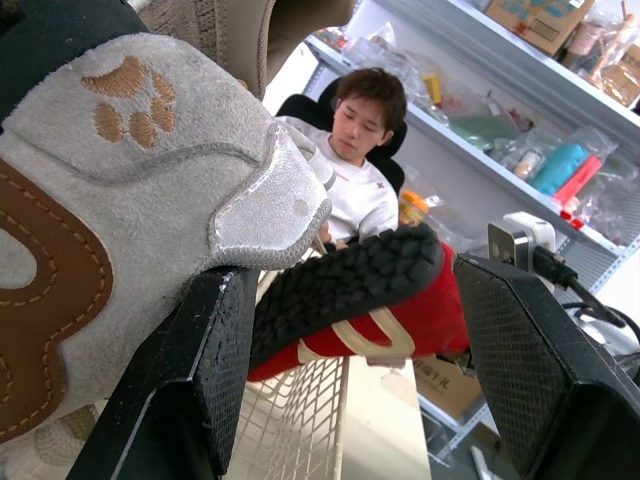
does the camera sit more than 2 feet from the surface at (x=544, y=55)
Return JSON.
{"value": true}

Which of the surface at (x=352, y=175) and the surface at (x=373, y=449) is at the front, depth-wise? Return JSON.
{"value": "surface at (x=373, y=449)"}

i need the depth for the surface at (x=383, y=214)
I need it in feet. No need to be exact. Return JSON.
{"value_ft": 4}

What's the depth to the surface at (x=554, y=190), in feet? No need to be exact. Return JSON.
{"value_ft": 5}

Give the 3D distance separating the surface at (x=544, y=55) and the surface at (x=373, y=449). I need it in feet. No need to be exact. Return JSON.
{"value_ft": 5}

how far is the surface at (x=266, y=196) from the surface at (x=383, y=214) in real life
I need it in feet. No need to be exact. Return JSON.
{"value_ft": 4}

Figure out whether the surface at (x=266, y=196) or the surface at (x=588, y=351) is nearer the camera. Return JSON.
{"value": "surface at (x=588, y=351)"}

